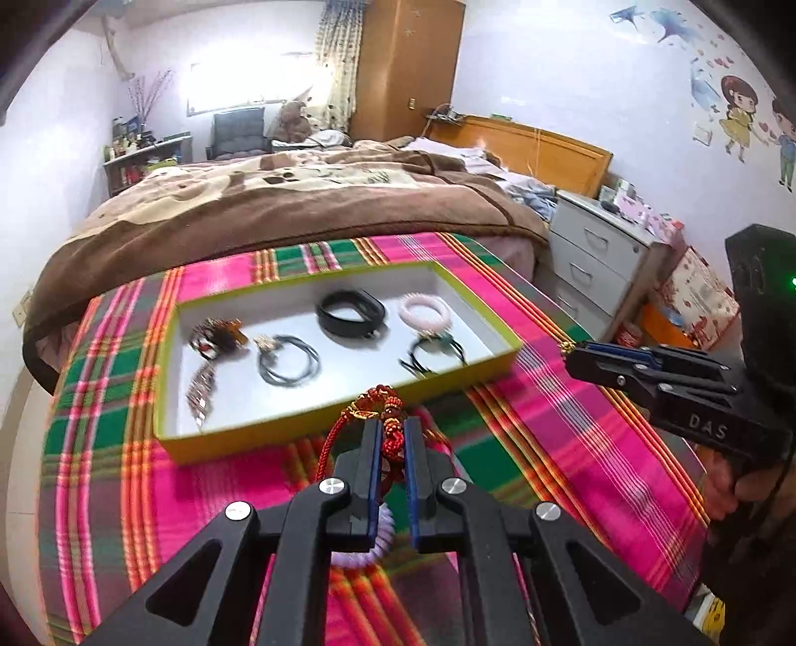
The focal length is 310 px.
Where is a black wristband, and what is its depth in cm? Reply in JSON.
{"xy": [371, 310], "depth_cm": 28.2}
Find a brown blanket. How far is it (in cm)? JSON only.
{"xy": [197, 211], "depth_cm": 59.7}
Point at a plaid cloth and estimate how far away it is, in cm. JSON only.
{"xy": [535, 434], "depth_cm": 21.6}
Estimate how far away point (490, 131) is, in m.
1.51
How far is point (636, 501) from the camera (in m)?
0.17
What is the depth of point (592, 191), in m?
1.06
